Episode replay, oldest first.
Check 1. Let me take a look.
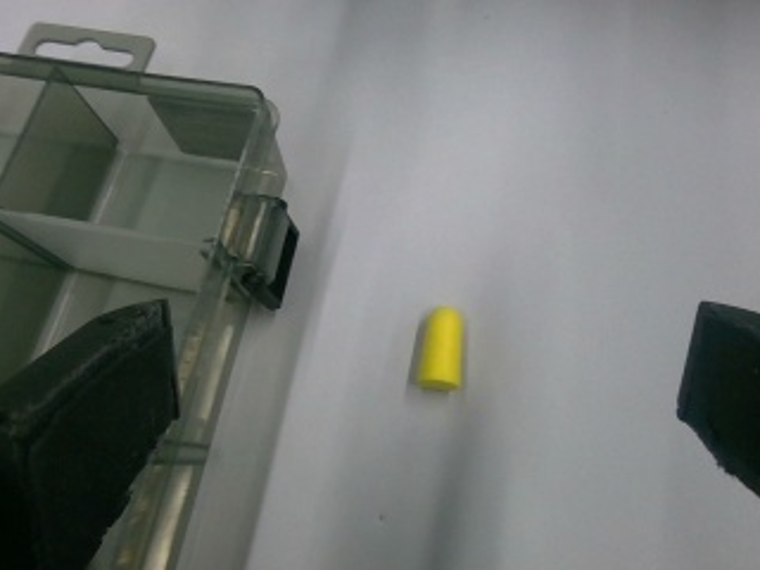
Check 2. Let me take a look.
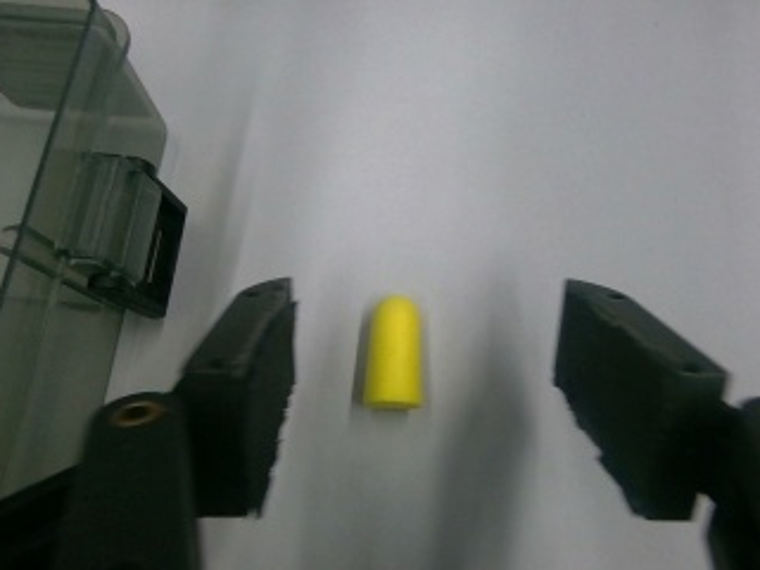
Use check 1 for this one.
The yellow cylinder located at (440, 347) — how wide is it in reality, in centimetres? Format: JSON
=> {"answer_cm": 1.1}
